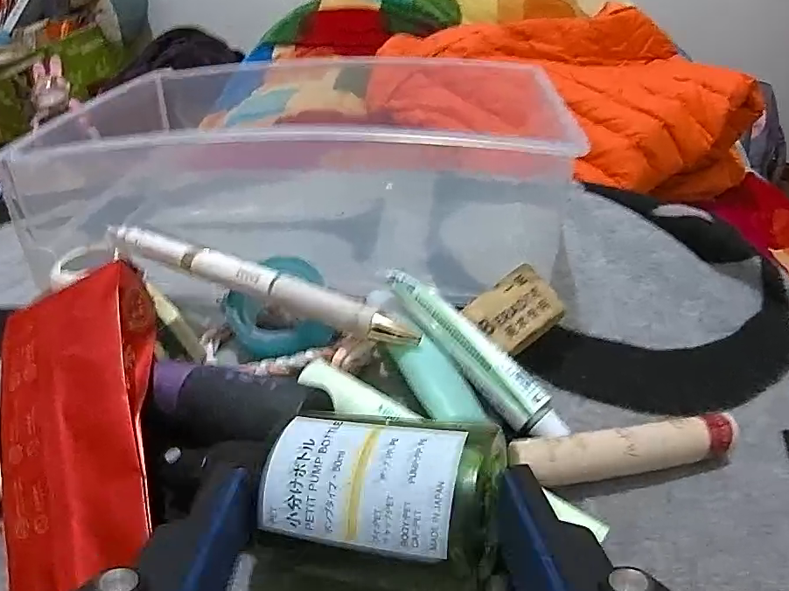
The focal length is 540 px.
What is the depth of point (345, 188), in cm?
19.4
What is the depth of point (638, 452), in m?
0.149
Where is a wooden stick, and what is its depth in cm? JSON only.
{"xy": [624, 447], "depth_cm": 15.0}
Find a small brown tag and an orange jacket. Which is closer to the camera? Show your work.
Small brown tag: pixel (515, 307), depth ≈ 19.1 cm
Orange jacket: pixel (624, 114), depth ≈ 45.2 cm
Compare the depths: 19.1 < 45.2
Answer: small brown tag
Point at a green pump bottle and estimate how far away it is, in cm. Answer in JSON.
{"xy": [380, 490], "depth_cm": 10.7}
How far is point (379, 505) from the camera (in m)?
0.106
